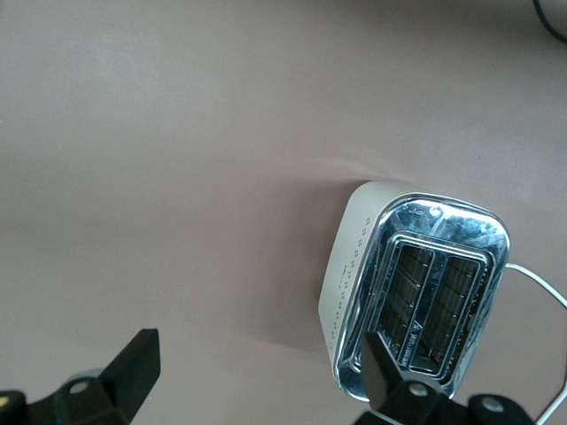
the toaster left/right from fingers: right by 16 centimetres
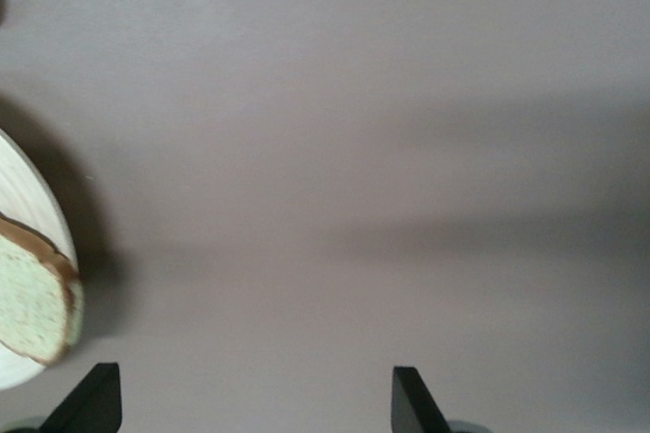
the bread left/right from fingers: left by 22 centimetres
